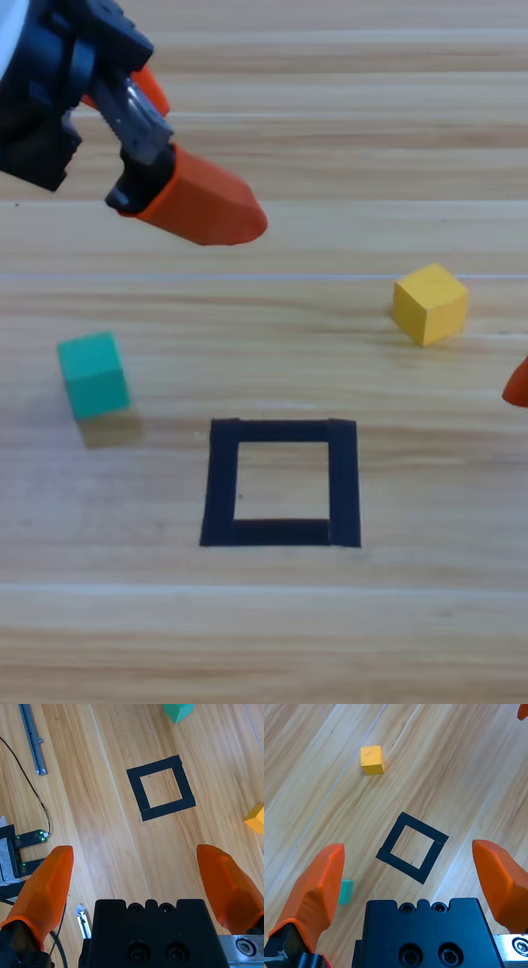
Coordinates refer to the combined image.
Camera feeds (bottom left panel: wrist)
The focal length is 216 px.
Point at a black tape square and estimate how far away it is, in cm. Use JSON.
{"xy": [154, 765], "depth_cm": 40.2}
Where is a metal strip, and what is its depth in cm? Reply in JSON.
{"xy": [31, 737], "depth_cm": 39.3}
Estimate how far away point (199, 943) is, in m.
0.068
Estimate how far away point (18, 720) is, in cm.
41.0
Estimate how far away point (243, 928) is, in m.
0.103
